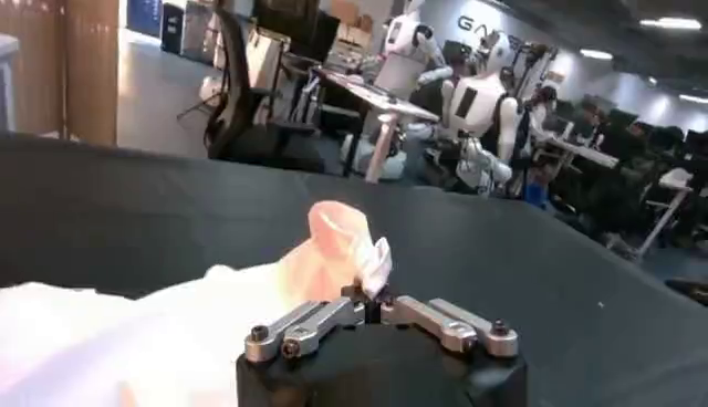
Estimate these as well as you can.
- How far does the camera sit from pixel [670, 317]?
- Pixel [670, 317] sits about 525 mm away.
- Which lies at the greater depth: pixel [631, 84] or pixel [624, 168]?
- Pixel [631, 84] is the farther one.
- How much is the distance from pixel [624, 168] to pixel [115, 222]?
- Close to 3182 mm.
- Tell me if pixel [225, 200] is beyond 770 mm from the camera.
- no
- From this vantage point, how far off is pixel [115, 222]?
- 368 mm from the camera.
- Next: pixel [94, 97] or pixel [230, 278], which is closer to the camera?
- The nearer one is pixel [230, 278].
- Give me the direct distance from pixel [631, 84] to pixel [94, 97].
- Around 6299 mm, point to point.
